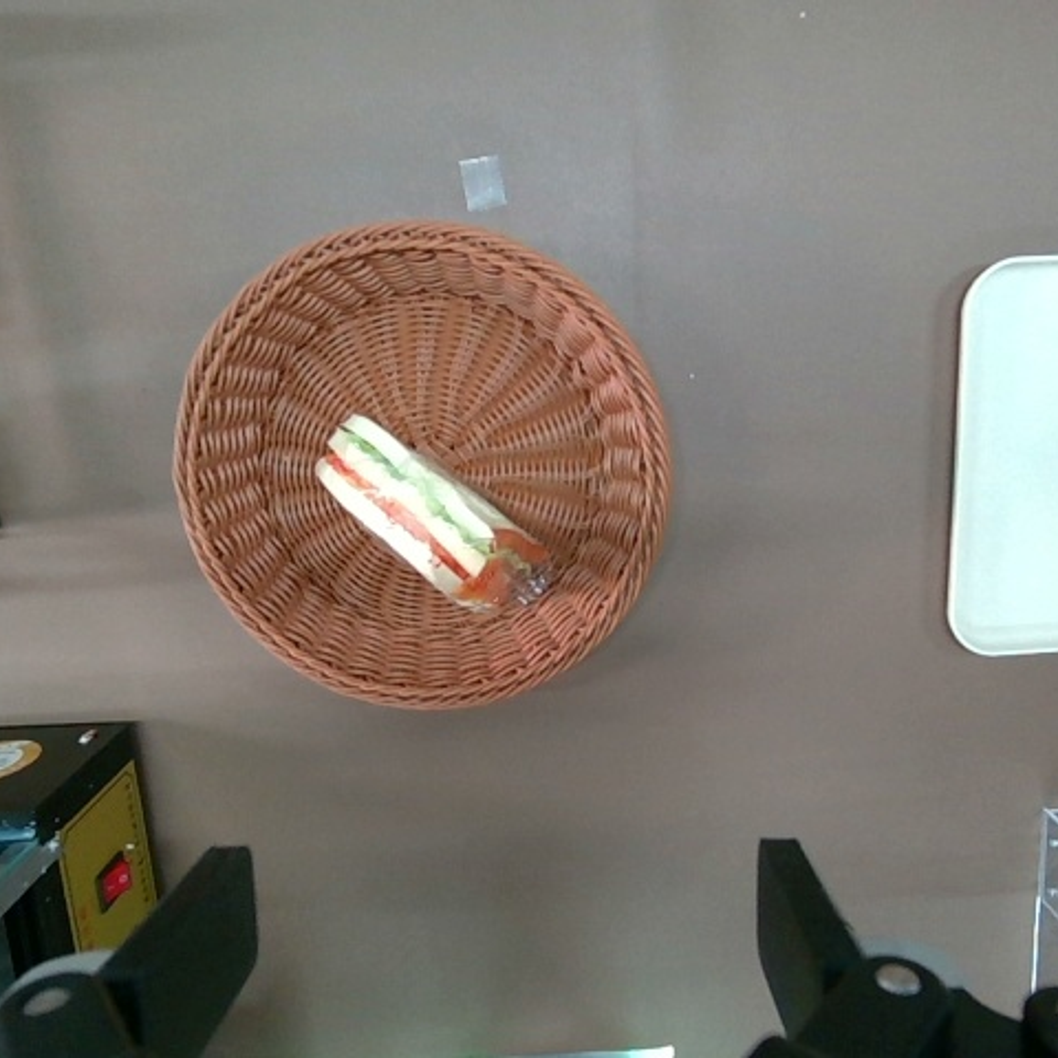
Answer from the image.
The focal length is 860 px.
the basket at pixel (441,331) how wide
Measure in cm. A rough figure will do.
About 29cm
